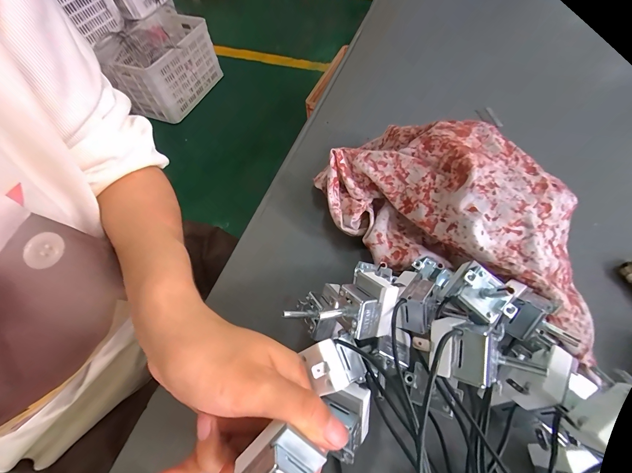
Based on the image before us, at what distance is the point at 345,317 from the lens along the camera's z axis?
17.8cm

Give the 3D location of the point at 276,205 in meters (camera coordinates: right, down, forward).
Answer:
(-0.044, -0.034, 0.301)

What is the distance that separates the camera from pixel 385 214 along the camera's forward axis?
0.260 metres

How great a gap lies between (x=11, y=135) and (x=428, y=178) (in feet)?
0.981

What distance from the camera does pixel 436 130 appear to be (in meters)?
0.234

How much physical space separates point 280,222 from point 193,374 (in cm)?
18.6

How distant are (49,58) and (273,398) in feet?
0.815

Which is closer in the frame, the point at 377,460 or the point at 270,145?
the point at 377,460

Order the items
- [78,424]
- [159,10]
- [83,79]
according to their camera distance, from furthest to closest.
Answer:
[159,10]
[78,424]
[83,79]

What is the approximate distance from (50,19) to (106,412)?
35.5 centimetres

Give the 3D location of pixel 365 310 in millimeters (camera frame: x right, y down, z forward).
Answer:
(31, 47, 168)

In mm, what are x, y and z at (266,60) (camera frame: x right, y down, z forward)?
(-337, -1189, 1811)

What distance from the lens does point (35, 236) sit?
0.164 m

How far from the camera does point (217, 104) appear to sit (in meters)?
2.002

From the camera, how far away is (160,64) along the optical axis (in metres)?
1.370

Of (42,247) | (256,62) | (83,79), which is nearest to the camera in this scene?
(42,247)

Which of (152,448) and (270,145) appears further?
(270,145)

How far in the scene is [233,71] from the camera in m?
1.907

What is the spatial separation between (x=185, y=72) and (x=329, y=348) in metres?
1.777

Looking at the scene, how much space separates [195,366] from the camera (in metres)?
0.129

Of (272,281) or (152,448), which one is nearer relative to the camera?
(152,448)

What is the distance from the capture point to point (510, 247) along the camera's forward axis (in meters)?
0.213

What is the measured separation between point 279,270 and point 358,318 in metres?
0.129
